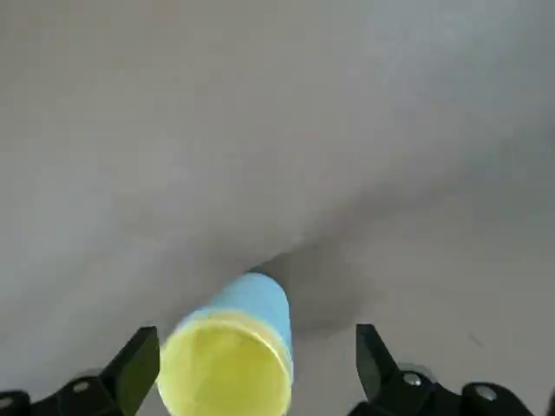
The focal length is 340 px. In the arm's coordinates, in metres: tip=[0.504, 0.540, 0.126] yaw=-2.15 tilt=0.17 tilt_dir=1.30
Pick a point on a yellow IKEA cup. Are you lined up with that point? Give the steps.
Yellow IKEA cup: pixel (226, 363)
Going straight down, the gripper lands at: (292, 252)
Gap right in the picture ≈ -0.024 m
Gap up in the picture ≈ -0.035 m
Picture right, in the arm's axes = (cos(yaw), sin(yaw)) = (cos(-2.15), sin(-2.15)) = (-0.547, -0.837)
Picture up, in the arm's axes = (-sin(yaw), cos(yaw)) = (0.837, -0.547)
Move = gap right × picture right + gap up × picture up = -0.024 × (-0.547, -0.837) + (-0.035) × (0.837, -0.547) = (-0.016, 0.039) m
Target = tip + move = (0.504, 0.540) + (-0.016, 0.039) = (0.488, 0.579) m
Length of the move = √((-0.016)² + 0.039²) = 0.042 m
Lined up (within 0.02 m)? 0.042 ≥ 0.02, so no
